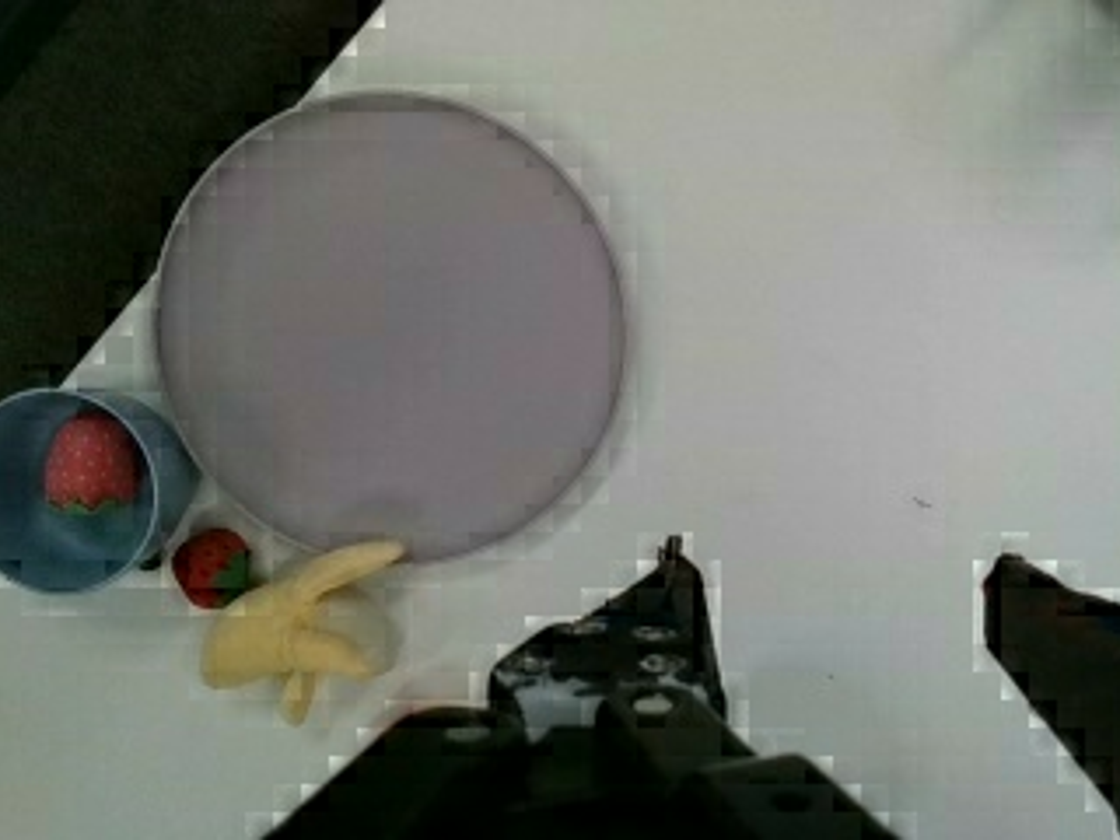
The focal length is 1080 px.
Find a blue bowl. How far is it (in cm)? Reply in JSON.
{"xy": [8, 498], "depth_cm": 51.8}
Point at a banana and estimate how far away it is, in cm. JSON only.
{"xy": [302, 621], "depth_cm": 51.2}
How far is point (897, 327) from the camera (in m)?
0.557
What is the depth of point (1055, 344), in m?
0.560
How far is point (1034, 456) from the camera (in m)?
0.558
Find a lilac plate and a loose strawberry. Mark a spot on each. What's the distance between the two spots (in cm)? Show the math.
Lilac plate: at (390, 323), depth ≈ 54.0 cm
Loose strawberry: at (211, 565), depth ≈ 53.0 cm
Difference in the image plane ≈ 14.6 cm
Depth difference = 54.0 - 53.0 = 1.0 cm
Straight-line distance = sqrt(difference in the image plane^2 + depth difference^2) = sqrt(14.6^2 + 1.0^2) = 14.6 cm
